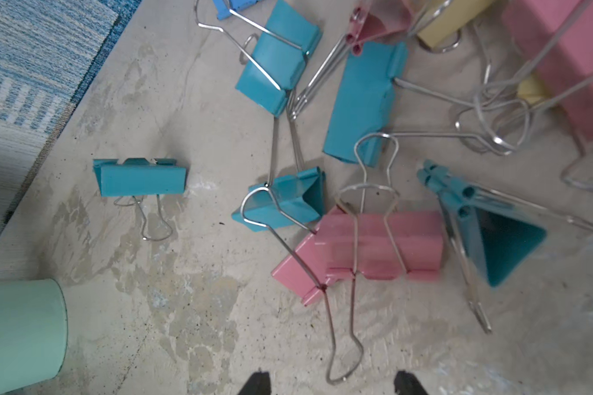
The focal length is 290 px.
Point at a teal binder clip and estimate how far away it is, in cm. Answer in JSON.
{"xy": [364, 103], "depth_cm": 13.4}
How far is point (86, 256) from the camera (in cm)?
30.3
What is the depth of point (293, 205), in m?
0.147
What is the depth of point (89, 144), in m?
0.312
